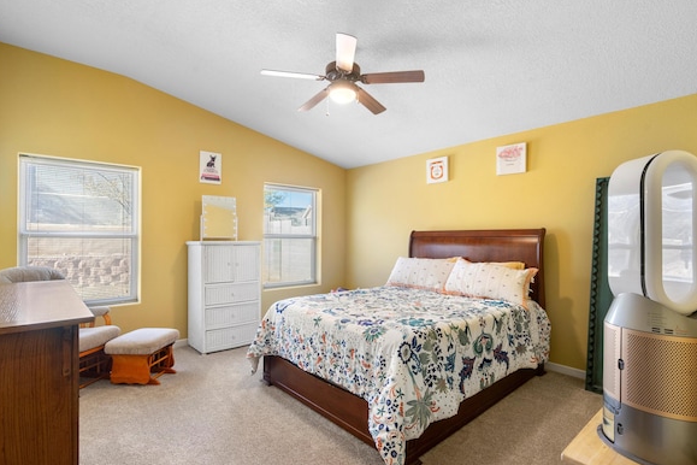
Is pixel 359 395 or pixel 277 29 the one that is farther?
pixel 277 29

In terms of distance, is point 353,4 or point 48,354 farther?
point 353,4

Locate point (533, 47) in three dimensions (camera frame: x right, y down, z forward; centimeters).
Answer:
(126, -125, 236)

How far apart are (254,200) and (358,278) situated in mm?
1952

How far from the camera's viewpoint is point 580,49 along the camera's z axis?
7.62 ft

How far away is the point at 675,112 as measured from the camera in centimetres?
270

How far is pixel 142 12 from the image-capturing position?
257 cm

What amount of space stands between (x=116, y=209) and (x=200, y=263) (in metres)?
1.06

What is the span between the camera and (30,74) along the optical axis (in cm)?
313

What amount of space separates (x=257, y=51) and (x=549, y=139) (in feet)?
9.20

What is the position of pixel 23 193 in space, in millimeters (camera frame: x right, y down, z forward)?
(-2992, -356, 3175)

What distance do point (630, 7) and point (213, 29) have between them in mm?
2699

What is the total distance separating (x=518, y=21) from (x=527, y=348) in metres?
2.39

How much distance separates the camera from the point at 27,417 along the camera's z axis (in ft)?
3.34

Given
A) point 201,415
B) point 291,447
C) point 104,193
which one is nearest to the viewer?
point 291,447

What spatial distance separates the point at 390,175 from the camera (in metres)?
4.81

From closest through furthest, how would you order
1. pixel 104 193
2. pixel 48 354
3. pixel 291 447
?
pixel 48 354 → pixel 291 447 → pixel 104 193

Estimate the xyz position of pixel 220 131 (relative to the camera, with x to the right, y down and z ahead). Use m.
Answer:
(-1.56, -1.23, 4.25)

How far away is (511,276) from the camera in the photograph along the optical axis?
306 centimetres

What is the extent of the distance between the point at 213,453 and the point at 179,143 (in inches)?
127

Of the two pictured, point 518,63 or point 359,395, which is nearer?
point 359,395

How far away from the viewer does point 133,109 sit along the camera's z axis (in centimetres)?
364

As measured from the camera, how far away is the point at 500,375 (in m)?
2.47
